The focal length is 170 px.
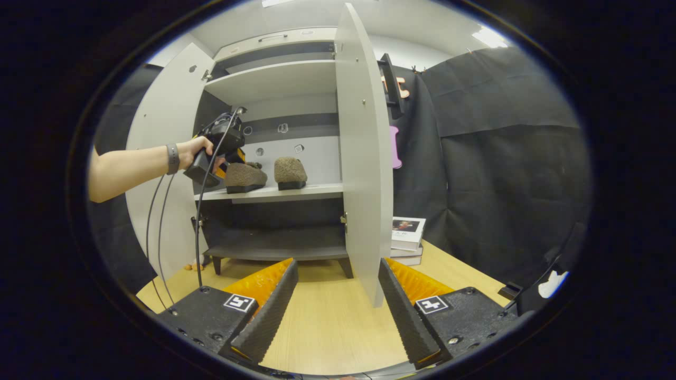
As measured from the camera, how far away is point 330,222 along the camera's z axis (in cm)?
65.6

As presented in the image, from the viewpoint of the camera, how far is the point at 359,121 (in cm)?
22.4

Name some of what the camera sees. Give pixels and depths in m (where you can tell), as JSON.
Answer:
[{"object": "table", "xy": [328, 327]}, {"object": "shoe cabinet", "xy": [274, 192], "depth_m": 0.397}]

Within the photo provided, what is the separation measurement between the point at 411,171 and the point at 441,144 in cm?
33.0

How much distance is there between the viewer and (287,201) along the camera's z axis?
651mm

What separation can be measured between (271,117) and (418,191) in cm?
95.9

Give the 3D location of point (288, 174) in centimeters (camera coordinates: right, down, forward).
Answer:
(-11.5, -5.0, 37.2)

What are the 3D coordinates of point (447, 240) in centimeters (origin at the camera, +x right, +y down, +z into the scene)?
(79.1, 38.3, 100.7)

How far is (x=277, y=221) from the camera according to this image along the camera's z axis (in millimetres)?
656

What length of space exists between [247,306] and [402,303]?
0.086 metres

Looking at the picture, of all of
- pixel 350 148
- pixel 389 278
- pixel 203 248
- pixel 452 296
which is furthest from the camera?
pixel 203 248

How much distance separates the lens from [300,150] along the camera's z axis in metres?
0.659

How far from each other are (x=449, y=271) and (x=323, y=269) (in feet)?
1.335

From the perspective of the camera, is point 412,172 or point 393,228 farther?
point 412,172

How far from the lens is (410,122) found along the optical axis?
37.15 inches

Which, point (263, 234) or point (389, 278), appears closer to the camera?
point (389, 278)

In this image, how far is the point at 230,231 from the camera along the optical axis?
0.540 meters

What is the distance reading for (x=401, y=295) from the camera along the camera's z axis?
81mm
